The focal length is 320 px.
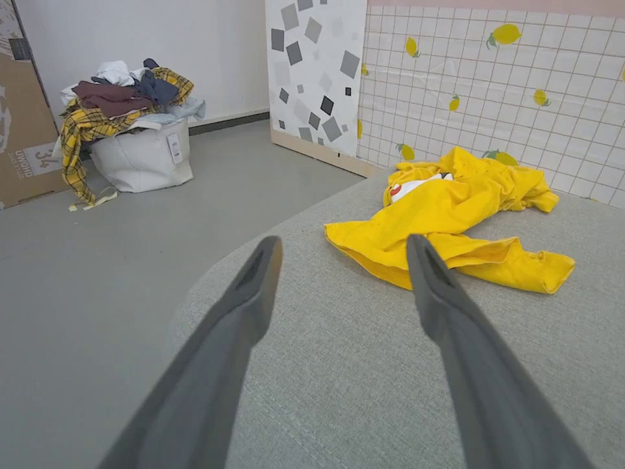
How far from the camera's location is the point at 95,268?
3.034ft

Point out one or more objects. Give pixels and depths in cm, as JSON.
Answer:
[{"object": "garment", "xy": [456, 214], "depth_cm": 31.4}]

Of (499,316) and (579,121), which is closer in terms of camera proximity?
(499,316)

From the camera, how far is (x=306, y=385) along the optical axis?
0.229 meters

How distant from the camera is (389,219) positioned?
1.127 ft

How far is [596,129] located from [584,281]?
0.735 meters

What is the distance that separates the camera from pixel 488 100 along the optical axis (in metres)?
0.884

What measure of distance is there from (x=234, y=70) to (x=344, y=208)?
170.1 centimetres

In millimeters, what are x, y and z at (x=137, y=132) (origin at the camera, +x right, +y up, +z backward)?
(-614, 359, -1124)

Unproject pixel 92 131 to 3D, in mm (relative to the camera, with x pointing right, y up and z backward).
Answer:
(-715, 337, -1041)

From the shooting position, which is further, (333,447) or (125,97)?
(125,97)

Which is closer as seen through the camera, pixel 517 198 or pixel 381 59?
pixel 517 198

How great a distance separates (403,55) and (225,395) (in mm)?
1163

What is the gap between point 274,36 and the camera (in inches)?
51.94

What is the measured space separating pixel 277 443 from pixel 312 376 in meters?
0.047

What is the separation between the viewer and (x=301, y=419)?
0.212 meters

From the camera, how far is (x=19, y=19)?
922mm

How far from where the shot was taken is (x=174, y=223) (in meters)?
1.100
